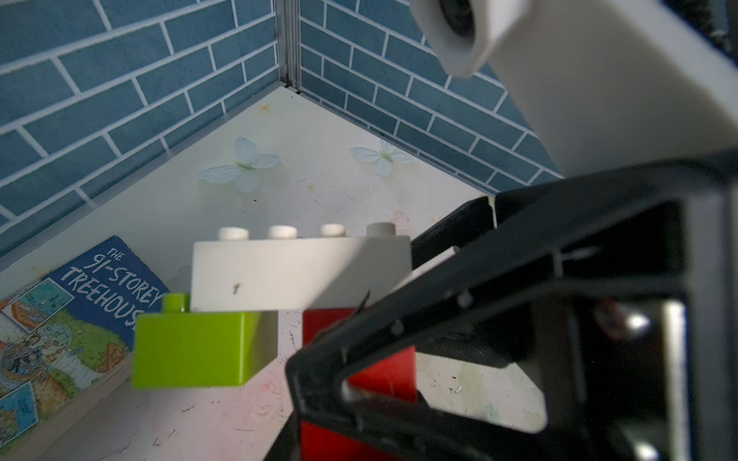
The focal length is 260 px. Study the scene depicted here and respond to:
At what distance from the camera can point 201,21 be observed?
1.206 ft

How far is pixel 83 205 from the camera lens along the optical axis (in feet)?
1.10

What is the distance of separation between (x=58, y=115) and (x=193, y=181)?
134 millimetres

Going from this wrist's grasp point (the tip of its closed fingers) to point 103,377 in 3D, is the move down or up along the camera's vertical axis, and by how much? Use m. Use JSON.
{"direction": "down", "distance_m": 0.049}

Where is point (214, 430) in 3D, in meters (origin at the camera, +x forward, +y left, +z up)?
(0.237, 0.133, -0.157)

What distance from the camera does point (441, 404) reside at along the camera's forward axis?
0.929ft

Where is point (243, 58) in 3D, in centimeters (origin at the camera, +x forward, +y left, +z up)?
(45.9, 20.7, 31.2)

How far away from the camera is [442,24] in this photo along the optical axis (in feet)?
0.23

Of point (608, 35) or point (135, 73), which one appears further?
point (135, 73)

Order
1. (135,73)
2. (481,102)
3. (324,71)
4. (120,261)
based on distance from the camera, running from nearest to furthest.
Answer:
1. (120,261)
2. (135,73)
3. (481,102)
4. (324,71)

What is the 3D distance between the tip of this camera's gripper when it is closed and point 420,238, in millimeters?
71

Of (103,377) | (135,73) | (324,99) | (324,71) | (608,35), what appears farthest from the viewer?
(324,99)

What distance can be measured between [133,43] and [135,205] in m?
0.18

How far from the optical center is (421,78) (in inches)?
18.11

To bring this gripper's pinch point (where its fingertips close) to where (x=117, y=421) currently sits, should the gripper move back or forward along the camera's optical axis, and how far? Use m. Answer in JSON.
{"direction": "forward", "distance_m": 0.132}

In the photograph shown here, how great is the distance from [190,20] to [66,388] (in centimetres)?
42.1

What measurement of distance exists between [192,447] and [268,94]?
0.53m

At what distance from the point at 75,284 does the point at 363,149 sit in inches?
15.95

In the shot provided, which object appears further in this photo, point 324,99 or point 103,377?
point 324,99

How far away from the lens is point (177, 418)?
23.6cm

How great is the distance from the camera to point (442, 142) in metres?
0.52

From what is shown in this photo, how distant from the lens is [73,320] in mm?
233

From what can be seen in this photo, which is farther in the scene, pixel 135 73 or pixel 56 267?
pixel 135 73

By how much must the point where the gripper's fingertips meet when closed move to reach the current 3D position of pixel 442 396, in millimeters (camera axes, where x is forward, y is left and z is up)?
(192, -91, -105)

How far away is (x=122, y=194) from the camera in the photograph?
33.6cm

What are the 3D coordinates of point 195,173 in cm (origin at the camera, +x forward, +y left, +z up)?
(37.2, 23.7, 9.8)

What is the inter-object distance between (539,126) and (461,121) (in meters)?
0.47
